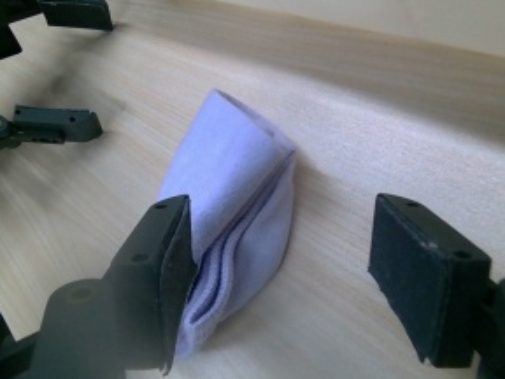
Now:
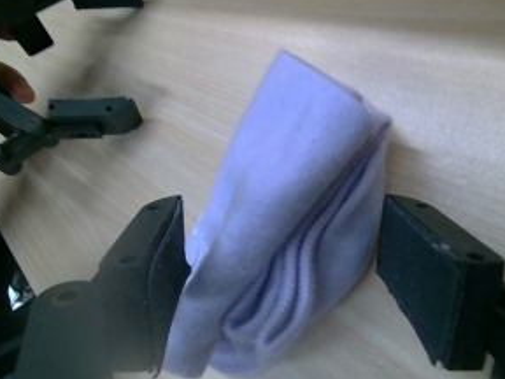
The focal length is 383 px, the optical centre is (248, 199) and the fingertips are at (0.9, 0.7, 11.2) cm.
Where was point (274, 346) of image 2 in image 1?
[197, 324]
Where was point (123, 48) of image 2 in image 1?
[92, 63]
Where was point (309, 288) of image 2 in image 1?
[228, 279]
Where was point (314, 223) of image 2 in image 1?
[235, 229]
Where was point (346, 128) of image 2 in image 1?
[260, 156]
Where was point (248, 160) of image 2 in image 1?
[185, 178]
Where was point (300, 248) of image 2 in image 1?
[223, 248]
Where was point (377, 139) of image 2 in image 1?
[285, 163]
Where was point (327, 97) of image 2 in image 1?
[247, 131]
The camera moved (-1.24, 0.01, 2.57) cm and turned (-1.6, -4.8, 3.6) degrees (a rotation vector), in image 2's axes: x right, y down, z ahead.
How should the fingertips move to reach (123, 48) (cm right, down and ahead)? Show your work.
Same point in image 1: (92, 63)
Lens distortion: small
Without the rotation = (92, 63) rotated by (1.6, 4.8, -3.6) degrees = (119, 64)
Shift in y = 64 - 48 = 16 px
Pixels from centre = 64 - 199 = -135 px
Depth = (focal length × move down - pixels from centre × move ahead) / shift = (383 × 0.01 - (-135) × 2.57) / 16 = (3.83 - (-346.95)) / 16 = 350.78 / 16 = 21.9 cm
Right of the camera = (x - centre x) × depth / focal length = (123 - 248) × 21.9 / 383 = -7.1 cm
Down from the camera = (y - centre y) × depth / focal length = (48 - 199) × 21.9 / 383 = -8.6 cm
From the fingertips = (right, down, depth) - fingertips = (-7.1, -8.6, 21.9) - (0.9, 0.7, 11.2) = (-8.0, -9.3, 10.7) cm
Between the fingers? no
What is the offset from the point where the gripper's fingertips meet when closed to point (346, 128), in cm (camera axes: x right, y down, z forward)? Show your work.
Same point in image 1: (260, 156)
Lens distortion: small
Without the rotation = (260, 156) rotated by (1.6, 4.8, -3.6) degrees = (289, 143)
Shift in x = 289 - 346 = -57 px
Pixels from centre = 289 - 248 = 41 px
Depth = (focal length × move right - pixels from centre × move ahead) / shift = (383 × (-1.24) - 41 × 2.57) / (-57) = (-474.92 - 105.37) / (-57) = -580.29 / (-57) = 10.2 cm
Right of the camera = (x - centre x) × depth / focal length = (346 - 248) × 10.2 / 383 = 2.6 cm
Down from the camera = (y - centre y) × depth / focal length = (128 - 199) × 10.2 / 383 = -1.9 cm
From the fingertips = (right, down, depth) - fingertips = (2.6, -1.9, 10.2) - (0.9, 0.7, 11.2) = (1.7, -2.6, -1.0) cm
Between the fingers? no
